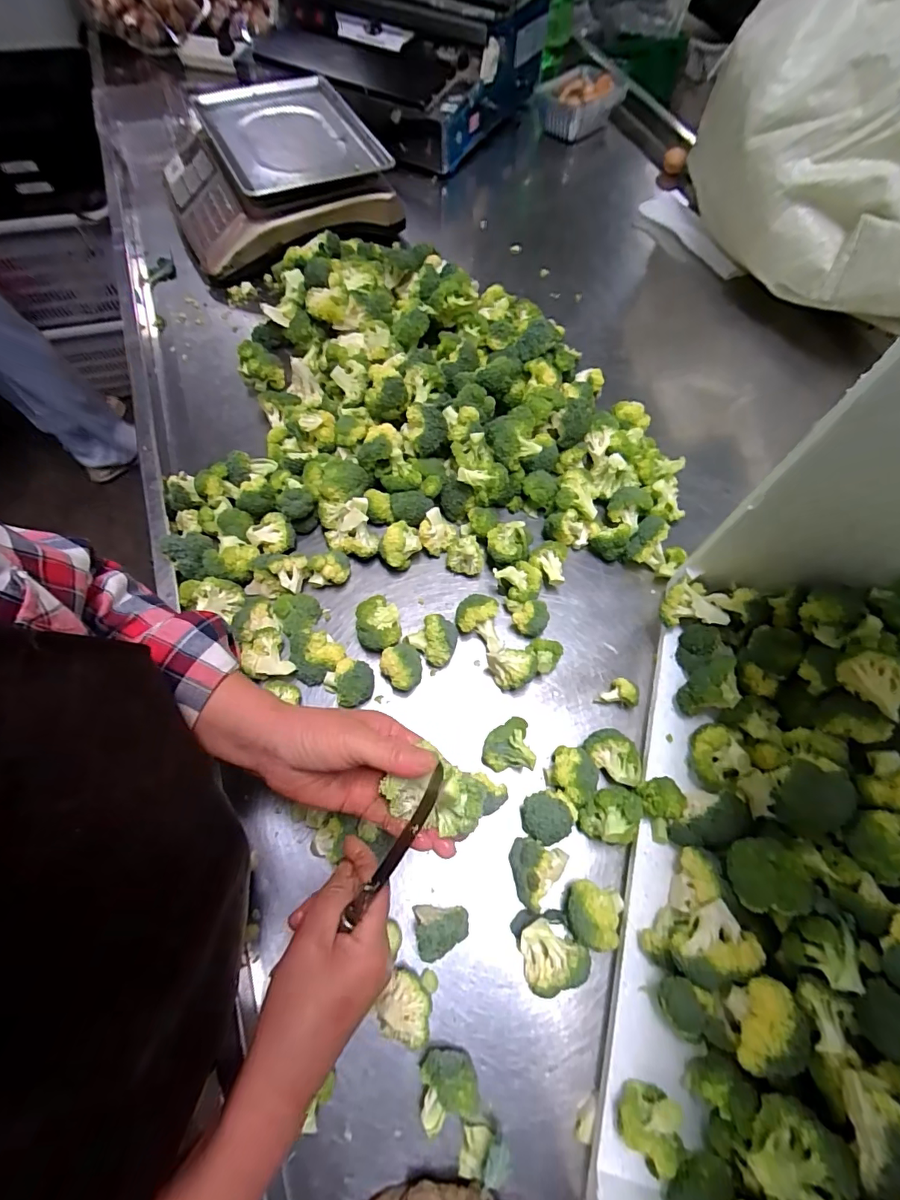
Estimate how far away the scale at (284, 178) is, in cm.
79.0
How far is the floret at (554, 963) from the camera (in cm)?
40.5
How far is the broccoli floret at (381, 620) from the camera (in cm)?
53.1
